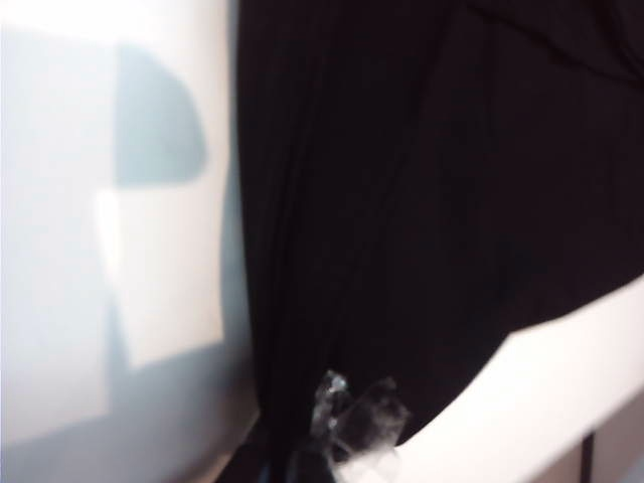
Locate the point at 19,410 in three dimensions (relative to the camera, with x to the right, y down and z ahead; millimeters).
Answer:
(-60, 32, 88)

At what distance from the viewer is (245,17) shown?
0.108 metres

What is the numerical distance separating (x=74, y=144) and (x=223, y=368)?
6.3cm

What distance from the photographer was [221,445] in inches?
4.75

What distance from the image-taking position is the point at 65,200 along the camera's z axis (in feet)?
0.296

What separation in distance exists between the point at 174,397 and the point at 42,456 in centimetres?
2.8

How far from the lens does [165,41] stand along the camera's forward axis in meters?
0.099

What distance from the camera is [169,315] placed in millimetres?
107

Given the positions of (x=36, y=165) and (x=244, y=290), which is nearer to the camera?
(x=36, y=165)

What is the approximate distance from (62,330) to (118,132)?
42 mm

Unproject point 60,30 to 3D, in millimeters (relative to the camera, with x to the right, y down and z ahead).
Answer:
(-51, -40, 87)

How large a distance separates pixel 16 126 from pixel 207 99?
38 mm

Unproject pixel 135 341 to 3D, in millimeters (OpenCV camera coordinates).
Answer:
(-43, 22, 102)

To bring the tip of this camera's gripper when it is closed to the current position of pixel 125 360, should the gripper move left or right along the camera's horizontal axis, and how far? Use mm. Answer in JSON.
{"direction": "left", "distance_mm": 36}

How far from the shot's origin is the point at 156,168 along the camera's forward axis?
10.1 centimetres

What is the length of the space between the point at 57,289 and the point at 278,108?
0.063 meters

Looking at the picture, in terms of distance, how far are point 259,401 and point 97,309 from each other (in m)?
0.050

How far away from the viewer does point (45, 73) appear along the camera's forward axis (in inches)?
3.38

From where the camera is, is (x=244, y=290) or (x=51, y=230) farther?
(x=244, y=290)

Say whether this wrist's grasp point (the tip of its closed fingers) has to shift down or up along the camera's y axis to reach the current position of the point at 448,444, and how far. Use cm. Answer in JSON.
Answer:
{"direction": "down", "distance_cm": 4.8}

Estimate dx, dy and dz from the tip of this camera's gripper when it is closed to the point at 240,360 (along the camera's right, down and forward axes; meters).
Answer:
(-0.014, -0.007, 0.026)

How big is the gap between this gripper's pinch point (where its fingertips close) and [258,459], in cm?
1.1

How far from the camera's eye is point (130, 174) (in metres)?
0.098

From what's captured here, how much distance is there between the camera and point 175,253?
0.347 ft
